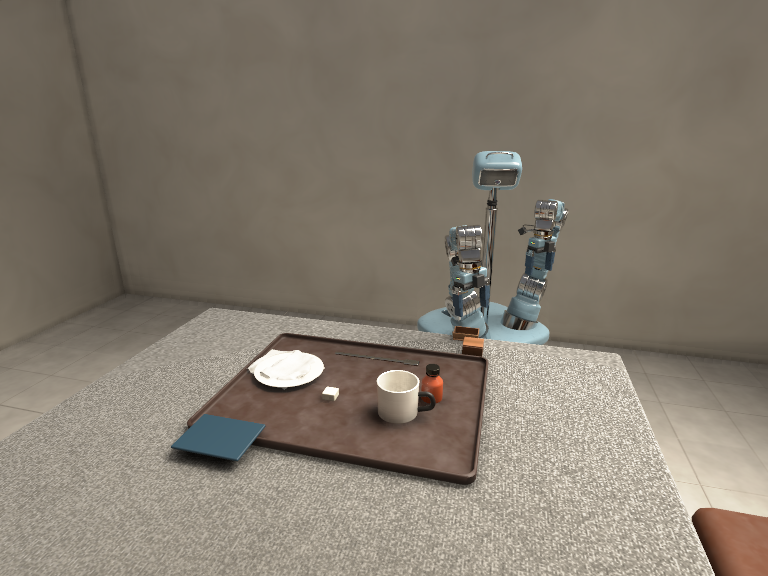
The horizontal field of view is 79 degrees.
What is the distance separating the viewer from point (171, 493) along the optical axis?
902 mm

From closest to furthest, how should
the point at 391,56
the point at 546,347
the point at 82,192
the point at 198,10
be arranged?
the point at 546,347, the point at 391,56, the point at 198,10, the point at 82,192

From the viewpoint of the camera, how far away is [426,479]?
937 mm

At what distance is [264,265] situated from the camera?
3.467 meters

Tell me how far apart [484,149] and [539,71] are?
499 millimetres

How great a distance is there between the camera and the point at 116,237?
3731 mm

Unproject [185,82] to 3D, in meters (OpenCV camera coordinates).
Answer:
(-1.335, -1.382, 3.140)

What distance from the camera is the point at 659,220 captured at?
2.687 m

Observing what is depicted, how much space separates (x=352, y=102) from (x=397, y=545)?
265.2 centimetres

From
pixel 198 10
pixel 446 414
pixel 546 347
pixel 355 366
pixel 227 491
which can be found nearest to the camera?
pixel 227 491

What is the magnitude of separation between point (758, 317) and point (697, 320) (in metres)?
0.309

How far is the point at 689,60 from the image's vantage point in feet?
7.876

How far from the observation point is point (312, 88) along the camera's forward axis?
293.8 centimetres

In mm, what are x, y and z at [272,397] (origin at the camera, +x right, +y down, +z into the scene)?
(-284, 279, 1190)

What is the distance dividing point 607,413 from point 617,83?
208.9 centimetres

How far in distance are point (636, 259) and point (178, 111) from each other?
3.140 meters

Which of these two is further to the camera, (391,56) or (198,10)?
(198,10)

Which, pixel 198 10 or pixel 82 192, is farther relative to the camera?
pixel 82 192

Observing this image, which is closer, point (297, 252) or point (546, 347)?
point (546, 347)

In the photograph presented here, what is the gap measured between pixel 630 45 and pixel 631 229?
0.986m

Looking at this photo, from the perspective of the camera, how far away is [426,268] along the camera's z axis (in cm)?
314.9

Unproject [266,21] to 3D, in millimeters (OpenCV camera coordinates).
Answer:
(-723, -1639, 2872)

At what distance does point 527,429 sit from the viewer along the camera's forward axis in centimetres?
108.6
